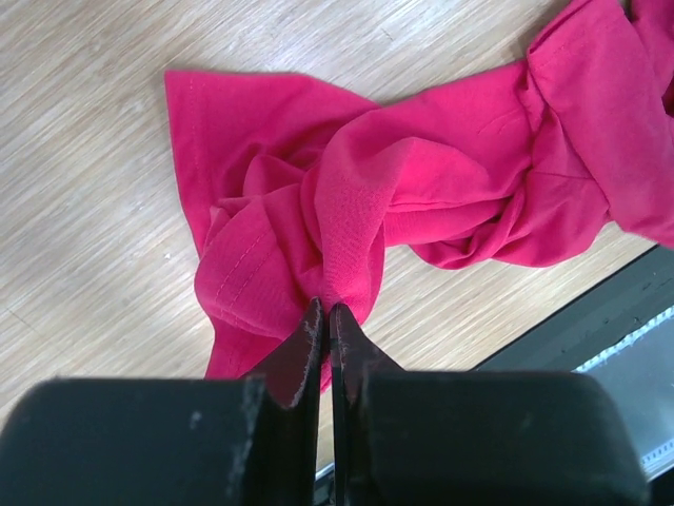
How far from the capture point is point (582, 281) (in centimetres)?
41.7

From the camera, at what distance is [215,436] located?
3.1cm

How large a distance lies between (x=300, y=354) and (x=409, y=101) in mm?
215

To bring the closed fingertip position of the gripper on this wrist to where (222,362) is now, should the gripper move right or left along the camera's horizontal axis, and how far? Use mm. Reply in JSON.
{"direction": "left", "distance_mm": 43}

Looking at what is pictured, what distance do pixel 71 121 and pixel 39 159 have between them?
1.14 inches

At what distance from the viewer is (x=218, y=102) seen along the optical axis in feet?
0.76

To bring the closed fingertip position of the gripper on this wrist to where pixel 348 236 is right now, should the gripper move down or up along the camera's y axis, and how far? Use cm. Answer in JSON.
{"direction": "up", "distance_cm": 2.5}

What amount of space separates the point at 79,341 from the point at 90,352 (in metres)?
0.01

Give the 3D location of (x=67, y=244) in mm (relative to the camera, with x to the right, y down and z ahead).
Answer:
(-168, -7, 255)

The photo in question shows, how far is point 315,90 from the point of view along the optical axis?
246 millimetres

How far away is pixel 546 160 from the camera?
29.3cm

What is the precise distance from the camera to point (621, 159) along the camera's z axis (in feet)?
0.97

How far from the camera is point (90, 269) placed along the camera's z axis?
0.877 ft

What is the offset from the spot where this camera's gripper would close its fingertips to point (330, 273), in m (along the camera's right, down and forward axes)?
(0.001, -0.012, 0.001)

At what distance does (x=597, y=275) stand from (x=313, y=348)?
419mm

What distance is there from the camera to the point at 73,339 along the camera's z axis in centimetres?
29.0

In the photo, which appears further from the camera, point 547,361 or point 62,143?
point 547,361

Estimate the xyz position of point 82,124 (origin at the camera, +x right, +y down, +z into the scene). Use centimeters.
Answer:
(-14.1, -7.2, 22.6)

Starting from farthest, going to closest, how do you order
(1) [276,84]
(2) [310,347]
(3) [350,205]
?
(1) [276,84]
(3) [350,205]
(2) [310,347]

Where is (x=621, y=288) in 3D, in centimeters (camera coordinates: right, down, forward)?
(30.3, 3.5, 43.6)

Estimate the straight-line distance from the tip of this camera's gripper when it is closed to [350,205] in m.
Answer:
0.04

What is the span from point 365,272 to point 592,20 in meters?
0.24

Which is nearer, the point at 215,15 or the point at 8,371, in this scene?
the point at 215,15

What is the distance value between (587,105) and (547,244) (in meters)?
0.10

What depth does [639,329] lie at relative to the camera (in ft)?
1.58

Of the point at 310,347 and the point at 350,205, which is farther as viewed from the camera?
the point at 350,205

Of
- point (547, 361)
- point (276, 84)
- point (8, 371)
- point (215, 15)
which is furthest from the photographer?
point (547, 361)
